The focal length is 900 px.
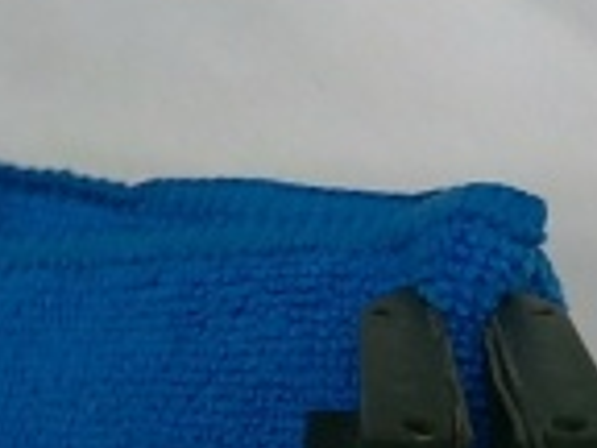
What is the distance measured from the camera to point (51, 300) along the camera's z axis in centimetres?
12.6

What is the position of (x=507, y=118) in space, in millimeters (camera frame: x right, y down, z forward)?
(36, -18, 154)

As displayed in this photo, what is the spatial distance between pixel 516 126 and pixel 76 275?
0.250 ft

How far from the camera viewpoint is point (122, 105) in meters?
0.180

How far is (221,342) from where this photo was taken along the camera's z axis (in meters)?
0.109

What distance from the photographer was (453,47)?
6.51 inches

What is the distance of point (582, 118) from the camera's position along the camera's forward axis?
0.493 ft

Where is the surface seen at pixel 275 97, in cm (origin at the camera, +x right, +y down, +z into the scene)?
(-0.4, -2.3, 17.0)

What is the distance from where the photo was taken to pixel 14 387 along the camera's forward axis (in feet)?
0.393

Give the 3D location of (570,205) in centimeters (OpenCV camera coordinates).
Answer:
(4.4, -0.3, 14.2)

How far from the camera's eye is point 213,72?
0.178m

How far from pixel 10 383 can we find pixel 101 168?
0.061m

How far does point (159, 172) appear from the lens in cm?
16.9

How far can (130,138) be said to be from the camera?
0.572 feet
